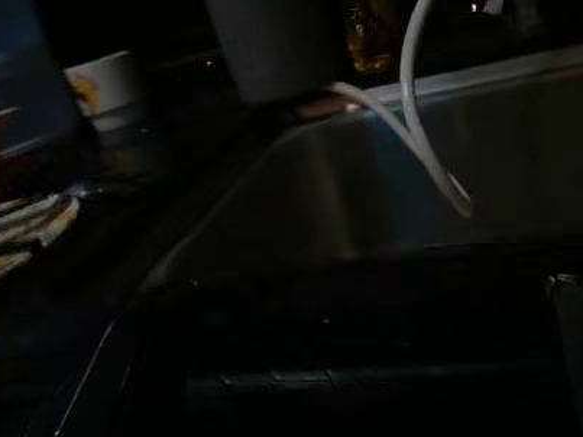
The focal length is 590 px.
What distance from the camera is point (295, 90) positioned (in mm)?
585

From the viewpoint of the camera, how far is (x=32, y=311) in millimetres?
257

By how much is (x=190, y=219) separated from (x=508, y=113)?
0.317 metres

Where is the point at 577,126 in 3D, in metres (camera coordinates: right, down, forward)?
(0.266, -0.086, 0.524)

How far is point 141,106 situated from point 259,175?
267mm

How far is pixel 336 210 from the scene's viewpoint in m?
0.594

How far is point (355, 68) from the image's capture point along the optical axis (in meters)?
0.617

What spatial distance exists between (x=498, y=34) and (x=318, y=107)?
0.648 ft

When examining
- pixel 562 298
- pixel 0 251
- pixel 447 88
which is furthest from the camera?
pixel 447 88

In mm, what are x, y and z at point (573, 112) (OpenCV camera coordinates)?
(260, -99, 521)

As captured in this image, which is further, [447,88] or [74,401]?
[447,88]

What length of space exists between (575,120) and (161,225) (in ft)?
1.260

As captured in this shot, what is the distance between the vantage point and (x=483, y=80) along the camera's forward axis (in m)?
0.545

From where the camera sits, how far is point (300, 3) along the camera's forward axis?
55.8 centimetres

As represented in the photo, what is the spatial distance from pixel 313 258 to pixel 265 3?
0.248 metres

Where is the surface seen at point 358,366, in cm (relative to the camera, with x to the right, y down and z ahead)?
(1.7, 3.7, 14.5)

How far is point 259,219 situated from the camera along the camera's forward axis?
0.505 metres

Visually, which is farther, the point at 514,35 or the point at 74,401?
the point at 514,35

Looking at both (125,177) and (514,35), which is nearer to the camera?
(125,177)

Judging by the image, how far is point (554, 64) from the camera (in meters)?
0.522

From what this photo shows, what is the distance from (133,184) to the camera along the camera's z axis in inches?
16.40

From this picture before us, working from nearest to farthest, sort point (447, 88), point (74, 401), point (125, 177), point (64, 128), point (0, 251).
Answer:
point (74, 401)
point (0, 251)
point (125, 177)
point (447, 88)
point (64, 128)

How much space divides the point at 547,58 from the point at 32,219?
45.3cm
